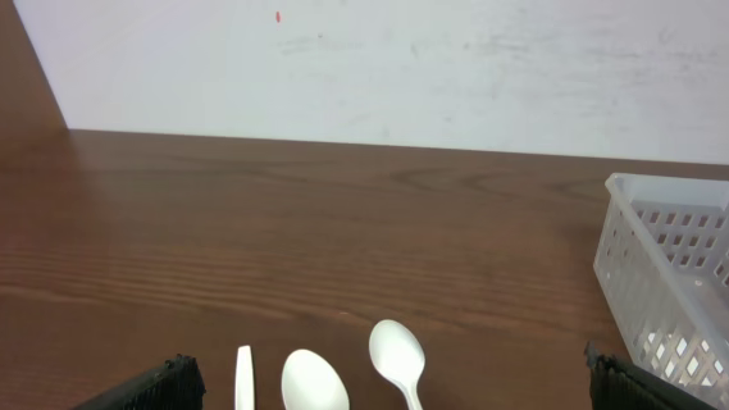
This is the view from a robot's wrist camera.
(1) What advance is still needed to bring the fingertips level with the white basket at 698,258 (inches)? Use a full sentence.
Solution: The axial distance from the jaws to the white basket at 698,258 is 9.4 inches.
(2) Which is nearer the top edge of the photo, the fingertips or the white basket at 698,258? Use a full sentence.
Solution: The white basket at 698,258 is closer to the top edge than the fingertips.
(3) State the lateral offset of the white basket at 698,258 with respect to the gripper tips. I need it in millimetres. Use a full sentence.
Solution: To line the gripper up with the white basket at 698,258, it needs to move 264 millimetres to the right.
